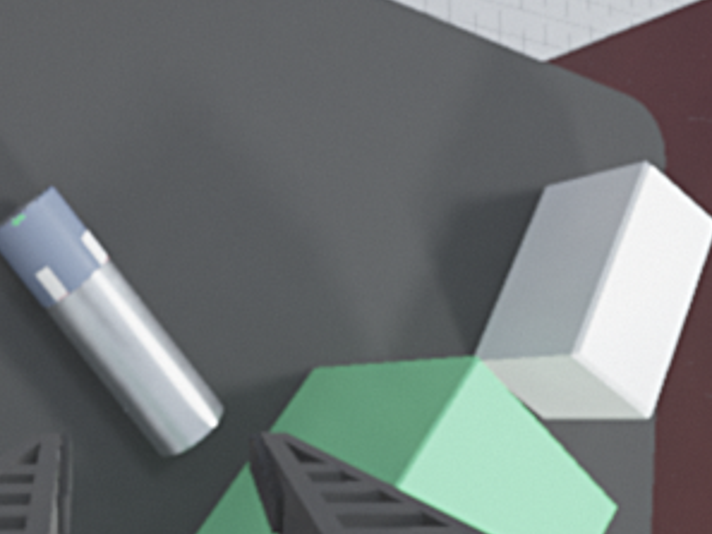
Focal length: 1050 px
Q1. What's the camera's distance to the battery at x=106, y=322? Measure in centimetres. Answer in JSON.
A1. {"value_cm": 22.6}

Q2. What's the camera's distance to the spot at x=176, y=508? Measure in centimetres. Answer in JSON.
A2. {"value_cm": 24.9}

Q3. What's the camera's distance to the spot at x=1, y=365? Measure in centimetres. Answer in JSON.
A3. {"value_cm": 22.8}

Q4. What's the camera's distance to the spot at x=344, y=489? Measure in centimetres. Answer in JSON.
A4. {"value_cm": 13.6}

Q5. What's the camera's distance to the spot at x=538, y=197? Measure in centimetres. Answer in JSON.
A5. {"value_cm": 33.4}

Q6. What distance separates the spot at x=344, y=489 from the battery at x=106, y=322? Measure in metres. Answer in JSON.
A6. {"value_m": 0.105}

